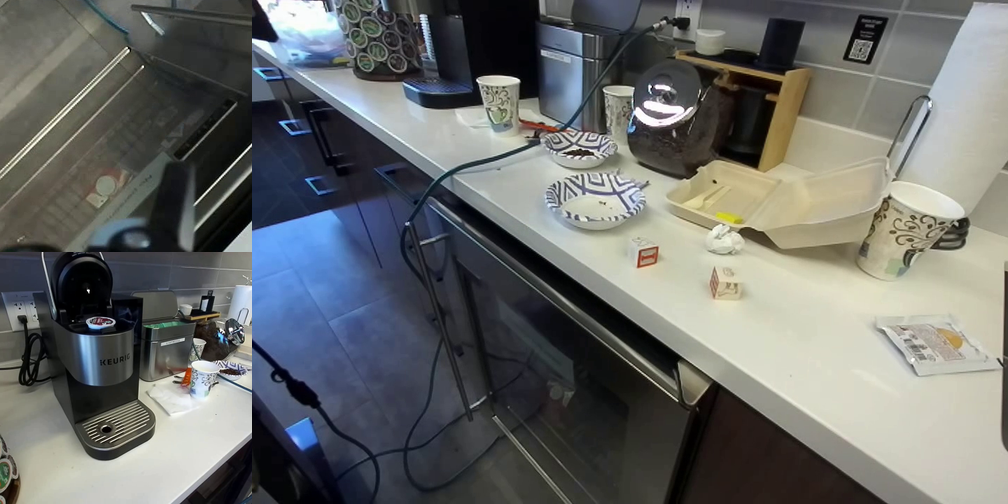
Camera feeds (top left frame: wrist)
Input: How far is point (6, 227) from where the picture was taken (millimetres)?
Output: about 1089 millimetres
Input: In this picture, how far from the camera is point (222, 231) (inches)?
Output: about 18.6 inches
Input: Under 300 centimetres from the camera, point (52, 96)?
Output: yes
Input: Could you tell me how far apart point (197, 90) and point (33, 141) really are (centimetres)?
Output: about 51.2 centimetres
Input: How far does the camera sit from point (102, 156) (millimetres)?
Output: about 1019 millimetres
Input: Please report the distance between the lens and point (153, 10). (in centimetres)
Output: about 98.7 centimetres
